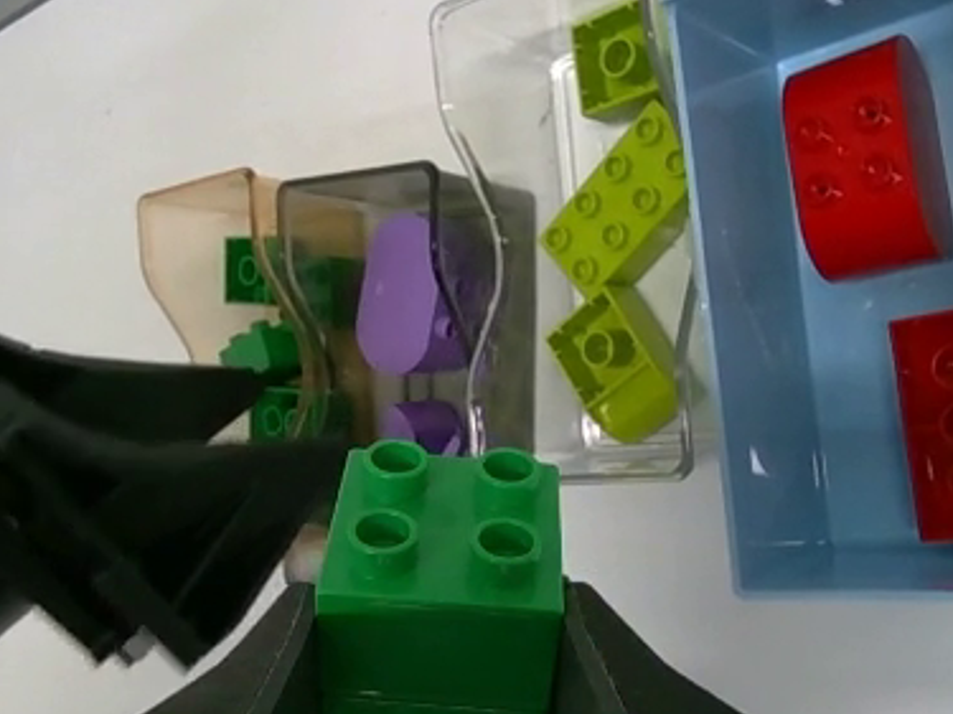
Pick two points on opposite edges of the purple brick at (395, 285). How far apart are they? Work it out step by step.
Real size ≈ 5.8 cm
Opposite edges: (379, 229), (419, 371)
Size in pixels = √((419 - 379)² + (371 - 229)²) = 148 px
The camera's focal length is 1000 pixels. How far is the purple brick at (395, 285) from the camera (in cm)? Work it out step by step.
Depth = focal length × real size / size in pixels = 1000 × 5.8 / 148 = 39.2 cm
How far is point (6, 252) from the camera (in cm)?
65.0
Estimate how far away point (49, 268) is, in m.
0.617
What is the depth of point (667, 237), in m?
0.342
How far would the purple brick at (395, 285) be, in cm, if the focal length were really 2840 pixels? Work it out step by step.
Depth = focal length × real size / size in pixels = 2840 × 5.8 / 148 = 111.3 cm
